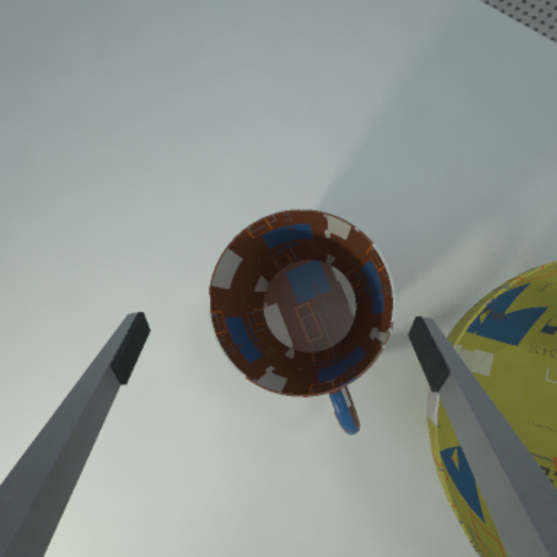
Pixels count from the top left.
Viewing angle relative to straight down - 11 deg
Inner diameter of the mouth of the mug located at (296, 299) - 91 millimeters
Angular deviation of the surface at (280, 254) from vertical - 6 deg
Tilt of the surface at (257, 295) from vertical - 8 deg
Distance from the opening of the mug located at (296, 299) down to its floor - 96 millimeters
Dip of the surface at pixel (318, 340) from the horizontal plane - 0 deg
